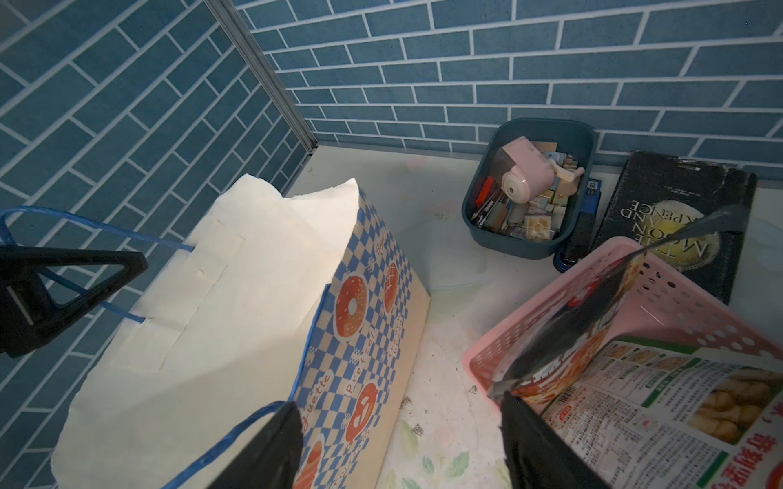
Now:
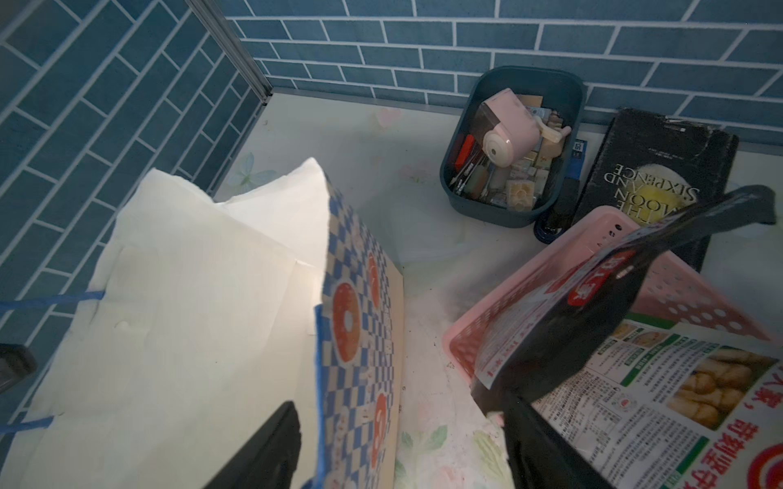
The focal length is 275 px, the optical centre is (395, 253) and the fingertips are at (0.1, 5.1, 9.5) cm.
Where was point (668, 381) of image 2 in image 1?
[688, 401]
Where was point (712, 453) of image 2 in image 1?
[731, 467]
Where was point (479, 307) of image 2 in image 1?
[498, 328]
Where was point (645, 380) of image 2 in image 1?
[666, 401]
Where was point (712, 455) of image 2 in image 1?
[731, 468]
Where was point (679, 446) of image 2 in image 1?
[699, 461]
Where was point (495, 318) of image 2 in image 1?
[515, 342]
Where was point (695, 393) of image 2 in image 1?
[715, 410]
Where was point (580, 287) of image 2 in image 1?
[579, 292]
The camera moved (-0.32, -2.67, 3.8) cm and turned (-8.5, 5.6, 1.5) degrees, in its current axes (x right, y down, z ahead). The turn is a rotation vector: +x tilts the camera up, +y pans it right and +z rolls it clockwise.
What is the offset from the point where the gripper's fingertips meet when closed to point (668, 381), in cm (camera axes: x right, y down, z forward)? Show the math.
In image 1: (688, 401)
Lens distortion: small
With the camera's turn undone = (688, 401) rotated by (8.5, -5.6, -1.5) degrees = (624, 336)
Shift in y = 336 − 381 = -45 px
Pixels from centre = 336 − 253 = 83 px
Depth = (focal length × move down − pixels from centre × move ahead) ÷ shift = (275 × (-2.67) − 83 × 3.8) ÷ (-45) = (-734.25 − 315.4) ÷ (-45) = -1049.65 ÷ (-45) = 23.3 cm
Right of the camera ≈ 23.2 cm
Down from the camera ≈ 10.1 cm
From the fingertips = (right, down, depth) − fingertips = (23.2, 10.1, 23.3) − (0.1, 5.1, 9.5) = (23.1, 5.0, 13.8) cm
Is that point where the fingertips would close? no
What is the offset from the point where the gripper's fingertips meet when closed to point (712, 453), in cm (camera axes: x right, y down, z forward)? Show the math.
In image 1: (731, 467)
Lens distortion: small
With the camera's turn undone = (731, 467) rotated by (8.5, -5.6, -1.5) degrees = (651, 385)
Shift in y = 385 − 453 = -68 px
Pixels from centre = 385 − 253 = 132 px
Depth = (focal length × move down − pixels from centre × move ahead) ÷ shift = (275 × (-2.67) − 132 × 3.8) ÷ (-68) = (-734.25 − 501.6) ÷ (-68) = -1235.85 ÷ (-68) = 18.2 cm
Right of the camera ≈ 21.1 cm
Down from the camera ≈ 12.4 cm
From the fingertips = (right, down, depth) − fingertips = (21.1, 12.4, 18.2) − (0.1, 5.1, 9.5) = (21.0, 7.3, 8.7) cm
Is that point where the fingertips would close? no
